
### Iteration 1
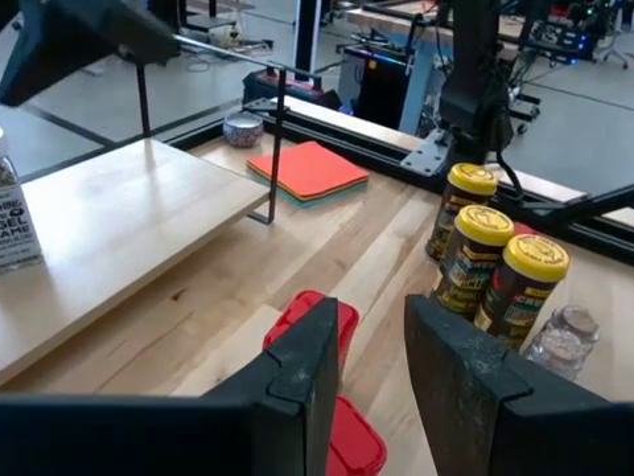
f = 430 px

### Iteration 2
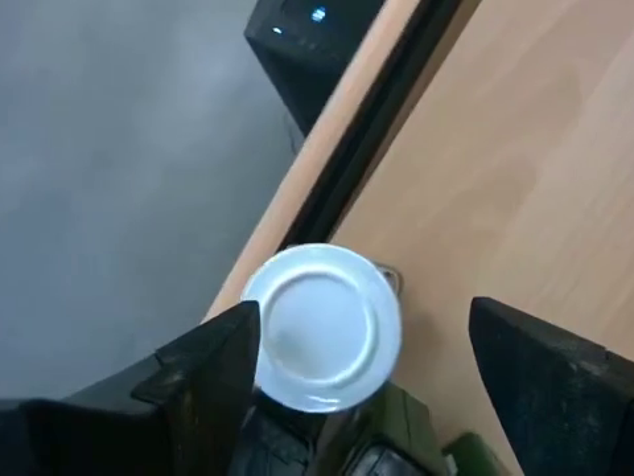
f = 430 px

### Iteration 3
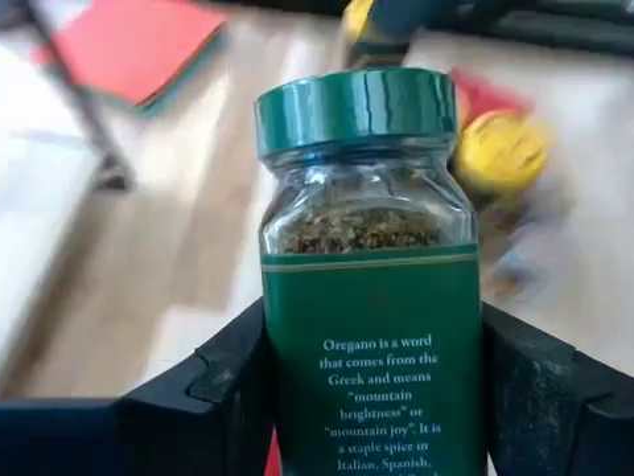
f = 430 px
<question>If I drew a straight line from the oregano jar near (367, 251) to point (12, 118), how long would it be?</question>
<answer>approximately 16.1 inches</answer>
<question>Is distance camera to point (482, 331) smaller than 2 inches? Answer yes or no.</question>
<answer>no</answer>
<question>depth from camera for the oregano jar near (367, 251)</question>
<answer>approximately 3.0 inches</answer>
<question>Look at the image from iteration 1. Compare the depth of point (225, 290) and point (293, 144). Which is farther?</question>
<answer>point (293, 144)</answer>
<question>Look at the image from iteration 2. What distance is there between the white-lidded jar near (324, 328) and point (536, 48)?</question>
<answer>approximately 7.5 inches</answer>
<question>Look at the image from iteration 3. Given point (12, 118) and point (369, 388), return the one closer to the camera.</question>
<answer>point (369, 388)</answer>
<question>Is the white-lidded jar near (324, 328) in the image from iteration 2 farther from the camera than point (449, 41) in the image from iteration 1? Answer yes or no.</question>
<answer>no</answer>
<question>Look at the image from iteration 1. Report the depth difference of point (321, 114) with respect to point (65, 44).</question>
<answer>approximately 21.8 inches</answer>
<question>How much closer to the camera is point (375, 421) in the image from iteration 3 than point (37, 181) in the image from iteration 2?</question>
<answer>45.7 inches</answer>
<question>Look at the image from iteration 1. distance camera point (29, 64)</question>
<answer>approximately 10.0 inches</answer>
